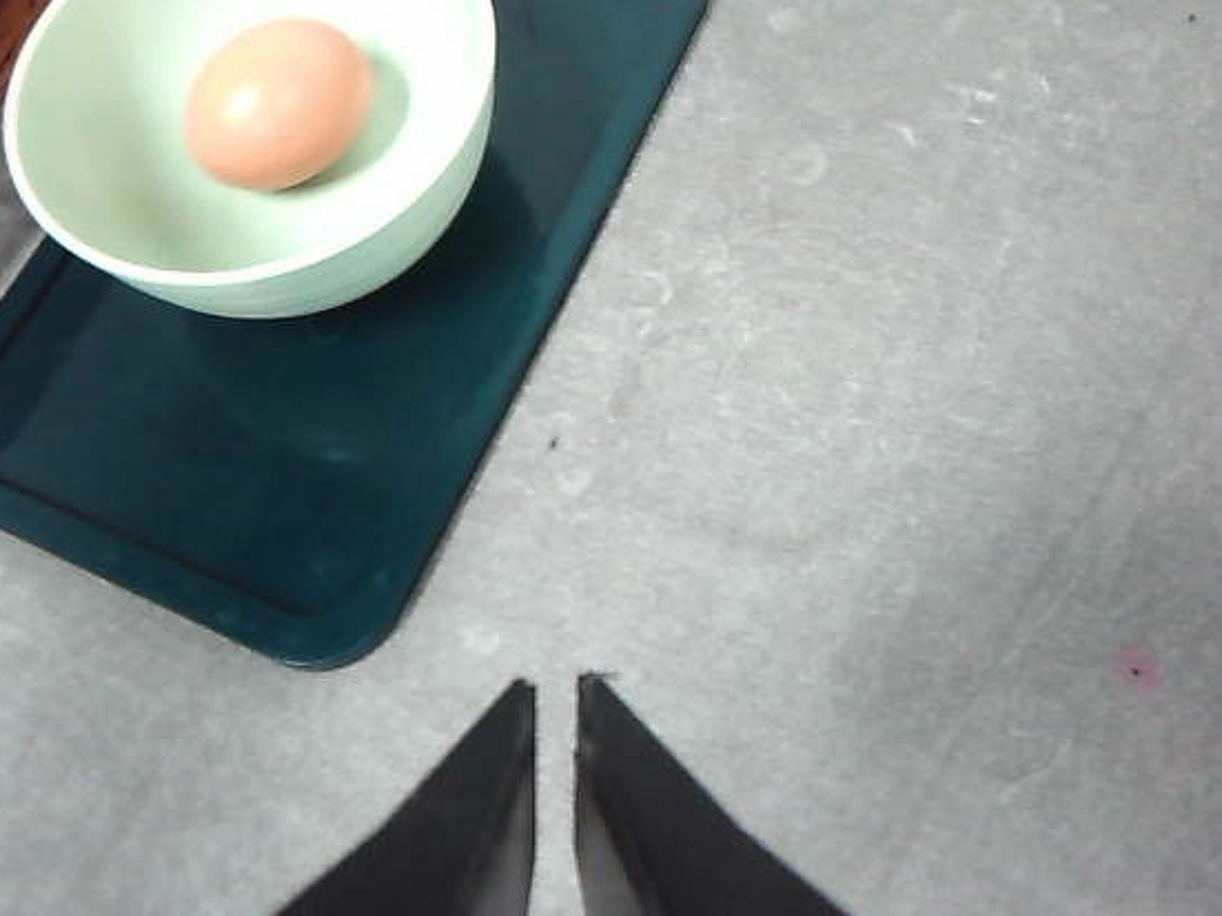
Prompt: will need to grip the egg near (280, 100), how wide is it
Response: 5.6 cm.

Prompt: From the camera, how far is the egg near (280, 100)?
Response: 28.5 cm.

